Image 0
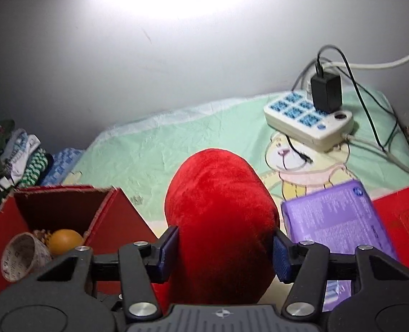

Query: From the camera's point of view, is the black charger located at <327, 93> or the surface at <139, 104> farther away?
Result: the surface at <139, 104>
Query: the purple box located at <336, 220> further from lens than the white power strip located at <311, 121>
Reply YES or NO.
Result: NO
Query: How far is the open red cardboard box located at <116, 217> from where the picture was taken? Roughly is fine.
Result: about 29 centimetres
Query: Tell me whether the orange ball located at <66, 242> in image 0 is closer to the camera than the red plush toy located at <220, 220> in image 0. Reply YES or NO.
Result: NO
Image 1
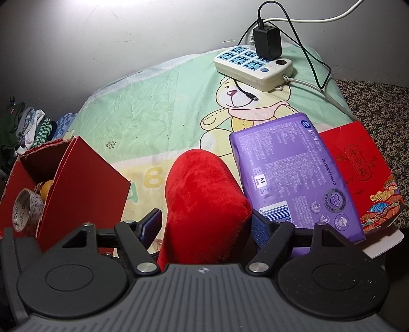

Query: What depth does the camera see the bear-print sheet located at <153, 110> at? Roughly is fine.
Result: about 38 centimetres
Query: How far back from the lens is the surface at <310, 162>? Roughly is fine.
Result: about 15 centimetres
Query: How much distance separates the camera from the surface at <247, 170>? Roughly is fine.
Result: about 17 centimetres
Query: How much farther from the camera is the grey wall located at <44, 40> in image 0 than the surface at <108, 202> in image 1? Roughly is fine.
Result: 38 centimetres
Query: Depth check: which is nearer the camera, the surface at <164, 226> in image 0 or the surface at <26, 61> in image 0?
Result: the surface at <164, 226> in image 0
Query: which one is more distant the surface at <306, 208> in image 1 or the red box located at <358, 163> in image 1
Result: the red box located at <358, 163> in image 1
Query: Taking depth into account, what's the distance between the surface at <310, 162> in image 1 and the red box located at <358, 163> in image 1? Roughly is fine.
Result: about 7 centimetres
